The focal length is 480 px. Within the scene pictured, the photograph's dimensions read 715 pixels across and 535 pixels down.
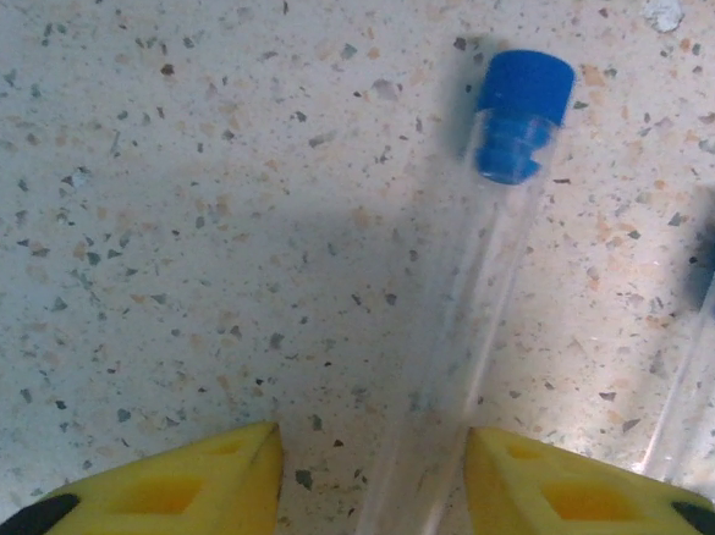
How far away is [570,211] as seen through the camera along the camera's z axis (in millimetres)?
93

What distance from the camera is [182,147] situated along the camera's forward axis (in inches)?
3.70

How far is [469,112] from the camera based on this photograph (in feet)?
0.304

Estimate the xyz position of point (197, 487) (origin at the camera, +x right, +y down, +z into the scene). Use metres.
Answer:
(-0.024, 0.033, 0.070)

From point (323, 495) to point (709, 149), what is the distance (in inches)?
4.06

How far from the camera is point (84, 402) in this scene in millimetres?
96

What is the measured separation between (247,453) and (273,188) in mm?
49

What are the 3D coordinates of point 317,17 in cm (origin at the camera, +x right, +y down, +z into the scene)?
(-0.8, -4.8, 9.3)

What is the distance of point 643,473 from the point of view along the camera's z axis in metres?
0.094

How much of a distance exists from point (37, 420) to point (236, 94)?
0.077 m

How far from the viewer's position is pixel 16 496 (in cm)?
9.7

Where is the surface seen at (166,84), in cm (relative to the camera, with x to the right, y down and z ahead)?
(-3.7, -3.6, 9.4)

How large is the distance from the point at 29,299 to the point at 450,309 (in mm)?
84

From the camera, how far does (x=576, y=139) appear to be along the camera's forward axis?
0.092 meters

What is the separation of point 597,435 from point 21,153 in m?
0.128

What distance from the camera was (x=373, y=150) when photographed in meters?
0.093

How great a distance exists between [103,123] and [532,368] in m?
0.098

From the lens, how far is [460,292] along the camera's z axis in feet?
0.307
